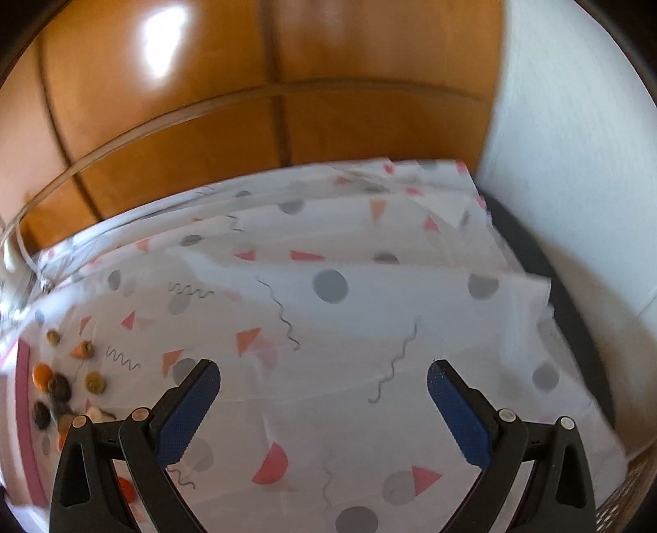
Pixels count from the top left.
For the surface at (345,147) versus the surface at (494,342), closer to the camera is the surface at (494,342).
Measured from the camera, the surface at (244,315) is 24.1 cm away.
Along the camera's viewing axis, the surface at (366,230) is 29.4 cm out.
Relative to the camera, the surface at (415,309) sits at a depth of 20.9 cm.
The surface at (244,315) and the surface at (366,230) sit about 17.0 cm from each other.
